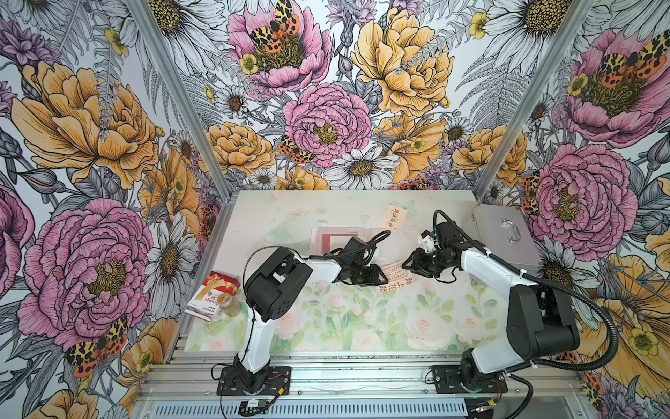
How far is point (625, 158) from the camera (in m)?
0.633
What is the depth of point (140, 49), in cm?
74.6
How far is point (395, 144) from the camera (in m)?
1.079
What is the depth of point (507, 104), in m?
0.959
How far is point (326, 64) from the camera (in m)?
0.854
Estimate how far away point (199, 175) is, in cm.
105.8
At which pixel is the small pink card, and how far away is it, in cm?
(394, 217), 115.5 cm
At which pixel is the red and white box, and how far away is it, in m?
(203, 304), 0.855 m
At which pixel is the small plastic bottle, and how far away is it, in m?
(227, 305), 0.808 m
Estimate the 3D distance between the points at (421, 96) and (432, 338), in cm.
81.5
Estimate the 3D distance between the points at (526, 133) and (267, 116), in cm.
95.2
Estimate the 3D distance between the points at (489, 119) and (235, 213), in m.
1.107
